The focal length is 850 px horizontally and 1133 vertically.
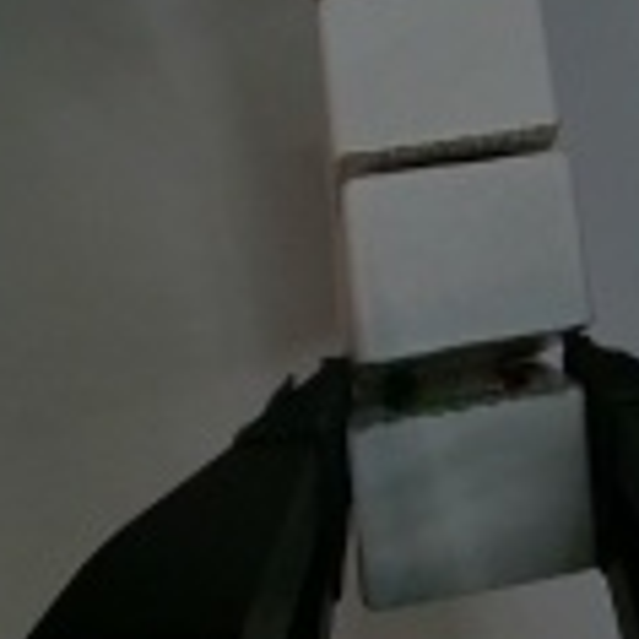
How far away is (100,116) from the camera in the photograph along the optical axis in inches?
7.53

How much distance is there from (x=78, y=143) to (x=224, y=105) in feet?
0.11

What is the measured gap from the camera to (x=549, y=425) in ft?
0.34

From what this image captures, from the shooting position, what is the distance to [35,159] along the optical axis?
0.19 metres

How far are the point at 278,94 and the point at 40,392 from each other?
7.1 cm

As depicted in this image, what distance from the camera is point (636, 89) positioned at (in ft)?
0.61

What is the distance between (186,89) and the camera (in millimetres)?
190

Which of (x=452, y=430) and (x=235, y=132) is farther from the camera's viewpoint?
(x=235, y=132)

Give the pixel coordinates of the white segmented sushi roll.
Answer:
(446, 56)

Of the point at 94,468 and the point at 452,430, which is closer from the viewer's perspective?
the point at 452,430

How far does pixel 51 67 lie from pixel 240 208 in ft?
0.15

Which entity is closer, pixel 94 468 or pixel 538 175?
pixel 538 175

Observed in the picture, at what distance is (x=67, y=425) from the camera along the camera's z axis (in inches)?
7.61

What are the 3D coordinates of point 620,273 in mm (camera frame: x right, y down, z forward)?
(68, -8, 187)

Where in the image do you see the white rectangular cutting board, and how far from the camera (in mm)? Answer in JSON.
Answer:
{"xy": [51, 246], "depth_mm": 193}

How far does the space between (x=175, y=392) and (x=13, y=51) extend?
2.59 inches

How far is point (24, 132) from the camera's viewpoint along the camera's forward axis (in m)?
0.19

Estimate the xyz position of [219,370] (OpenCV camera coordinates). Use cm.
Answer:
(-2.1, 0.8, 19.1)

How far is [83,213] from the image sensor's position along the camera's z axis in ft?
0.63
